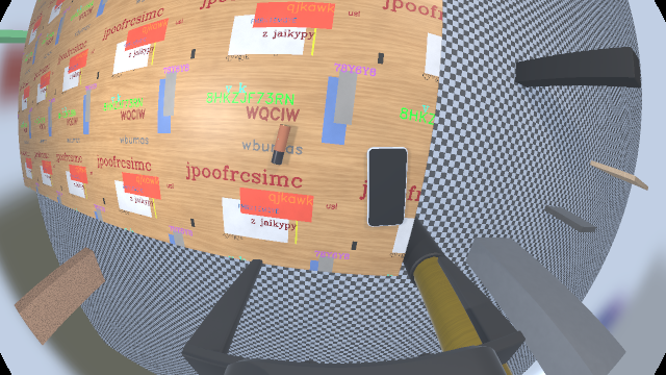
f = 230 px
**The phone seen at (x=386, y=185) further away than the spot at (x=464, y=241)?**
no

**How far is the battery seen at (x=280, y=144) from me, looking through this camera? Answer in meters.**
approx. 0.357 m

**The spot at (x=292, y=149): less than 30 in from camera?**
yes

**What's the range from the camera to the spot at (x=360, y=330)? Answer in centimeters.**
approx. 169.2 cm

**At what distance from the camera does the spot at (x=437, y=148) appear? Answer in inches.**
approx. 48.9 in

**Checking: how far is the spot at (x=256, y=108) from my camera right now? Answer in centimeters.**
approx. 35.8 cm

